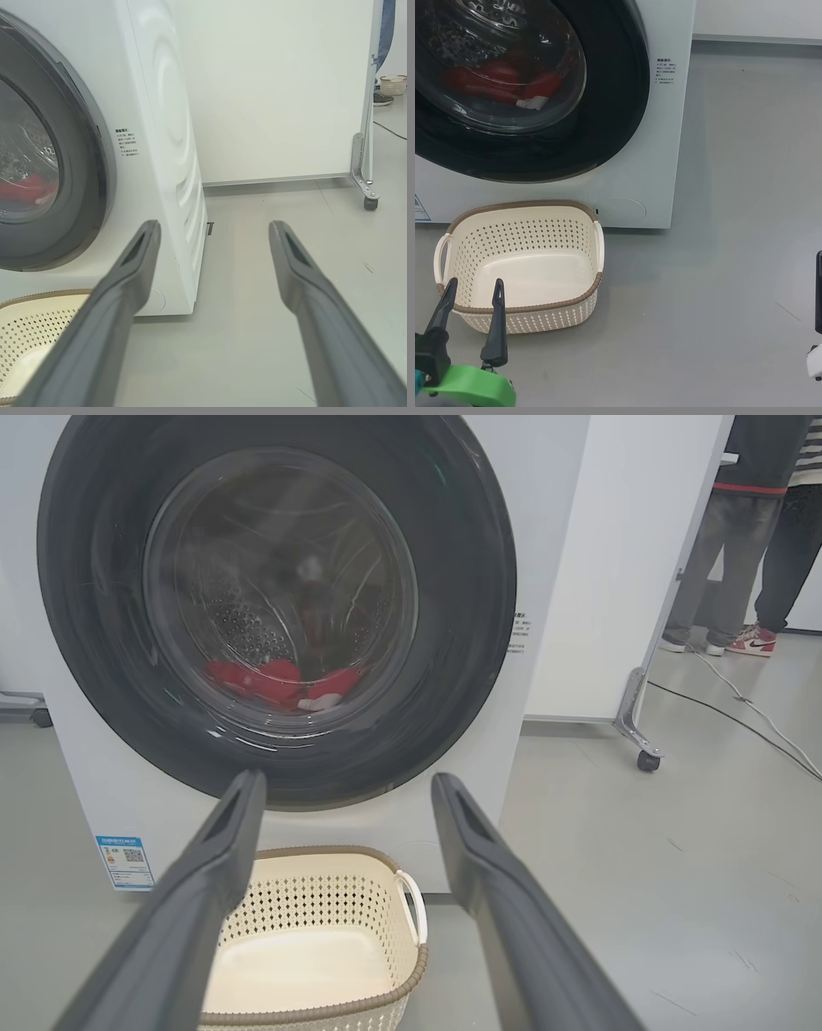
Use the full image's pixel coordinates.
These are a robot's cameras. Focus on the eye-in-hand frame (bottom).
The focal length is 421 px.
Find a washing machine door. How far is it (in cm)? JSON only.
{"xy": [466, 630], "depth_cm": 43.0}
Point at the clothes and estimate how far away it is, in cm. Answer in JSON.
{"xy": [274, 682], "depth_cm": 56.1}
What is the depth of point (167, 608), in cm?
47.0
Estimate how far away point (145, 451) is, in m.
0.37
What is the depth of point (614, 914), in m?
0.69
